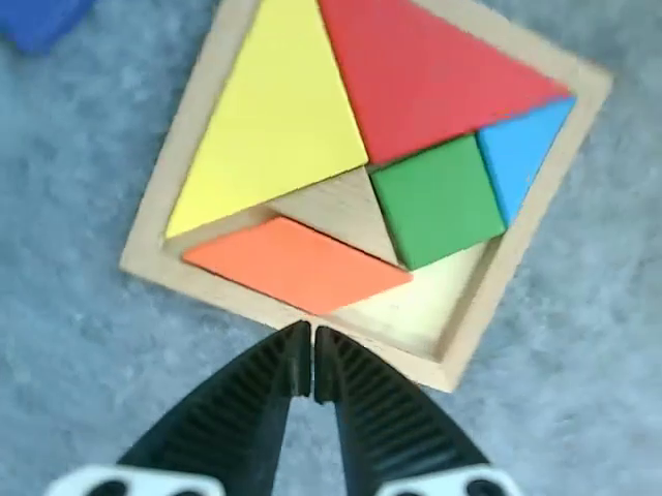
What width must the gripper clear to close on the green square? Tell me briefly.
3.6 centimetres
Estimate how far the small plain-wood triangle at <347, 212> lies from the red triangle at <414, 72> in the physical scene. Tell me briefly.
Somewhere around 4.7 centimetres.
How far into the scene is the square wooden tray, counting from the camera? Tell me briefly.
About 14.3 centimetres.
